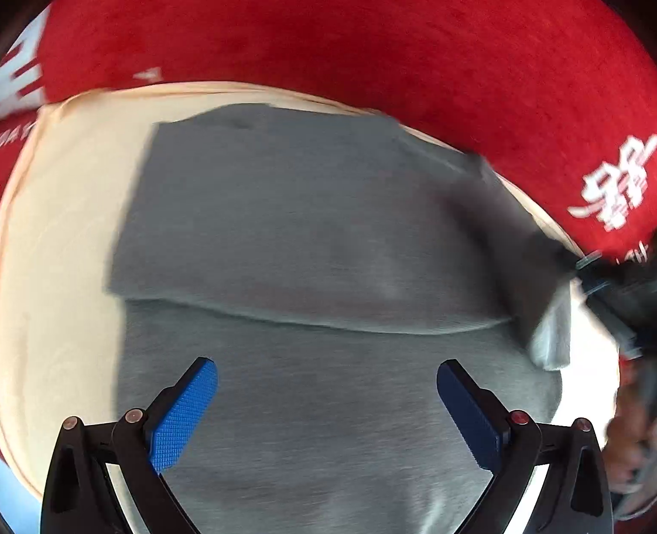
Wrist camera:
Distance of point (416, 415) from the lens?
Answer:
165 mm
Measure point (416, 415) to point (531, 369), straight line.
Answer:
159 mm
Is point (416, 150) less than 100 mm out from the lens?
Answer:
no
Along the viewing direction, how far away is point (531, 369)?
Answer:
205 mm
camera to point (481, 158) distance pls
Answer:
240 mm
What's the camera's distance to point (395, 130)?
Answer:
227 mm
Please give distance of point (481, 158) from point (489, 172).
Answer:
18 mm
